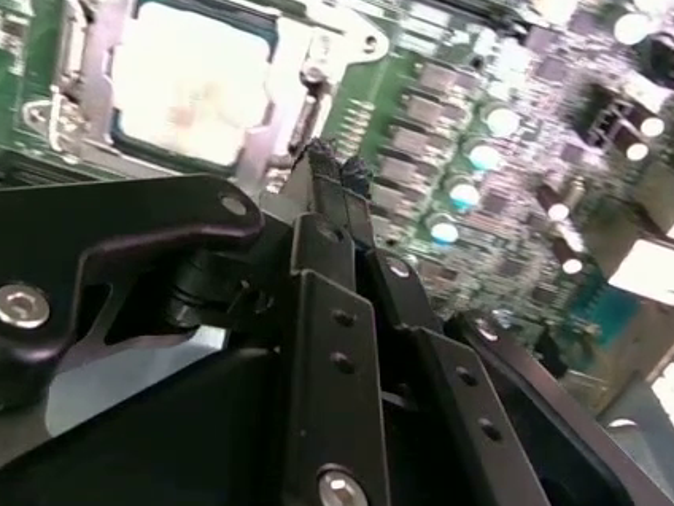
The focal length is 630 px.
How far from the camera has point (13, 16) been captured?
18.0 centimetres

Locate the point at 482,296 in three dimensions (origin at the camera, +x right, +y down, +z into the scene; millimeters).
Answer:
(52, 16, 234)

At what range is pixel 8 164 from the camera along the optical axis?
200mm

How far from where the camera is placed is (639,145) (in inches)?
7.54

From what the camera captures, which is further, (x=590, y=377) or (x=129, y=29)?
(x=590, y=377)

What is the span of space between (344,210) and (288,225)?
1.7cm

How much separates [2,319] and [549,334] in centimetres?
20.7

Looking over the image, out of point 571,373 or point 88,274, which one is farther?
point 571,373

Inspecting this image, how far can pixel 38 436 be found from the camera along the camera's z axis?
6.8 cm

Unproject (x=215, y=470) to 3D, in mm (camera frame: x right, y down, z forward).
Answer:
(-13, 23, 68)

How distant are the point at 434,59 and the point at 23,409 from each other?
0.508 feet

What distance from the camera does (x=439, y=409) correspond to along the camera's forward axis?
0.287 ft

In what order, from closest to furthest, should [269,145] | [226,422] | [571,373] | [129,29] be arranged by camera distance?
[226,422], [129,29], [269,145], [571,373]

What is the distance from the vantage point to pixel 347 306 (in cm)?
9.6

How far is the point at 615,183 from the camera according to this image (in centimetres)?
21.0

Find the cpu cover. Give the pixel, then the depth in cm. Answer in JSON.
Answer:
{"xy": [80, 43], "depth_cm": 17.9}

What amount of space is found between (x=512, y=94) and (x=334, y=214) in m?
0.09

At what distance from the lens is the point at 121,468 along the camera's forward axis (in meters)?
0.06
